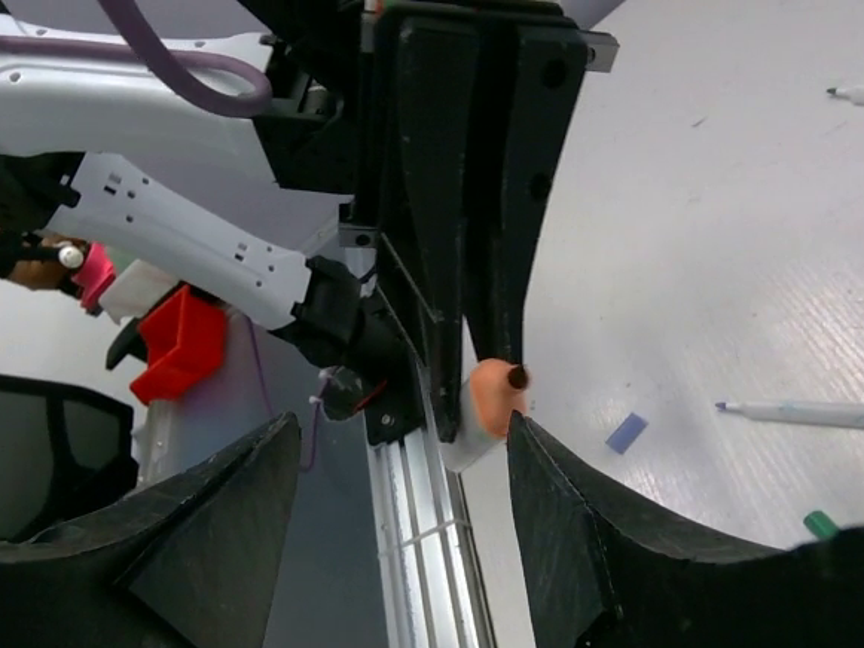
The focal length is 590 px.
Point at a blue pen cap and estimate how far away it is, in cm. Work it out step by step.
Location: (626, 431)
Edge pixels: (612, 449), (640, 417)
Span in pixels = sqrt((640 - 612)**2 + (449 - 417)**2) = 43 px
Physical span ~ 3.2 cm
Distance from the camera = focal length * physical span / span in pixels = 590 * 3.2 / 43 = 43.9 cm
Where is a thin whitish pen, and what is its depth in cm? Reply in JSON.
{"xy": [805, 415], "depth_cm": 35.7}
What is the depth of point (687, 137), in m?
0.51
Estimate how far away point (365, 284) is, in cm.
72.6
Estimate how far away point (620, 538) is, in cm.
7.3
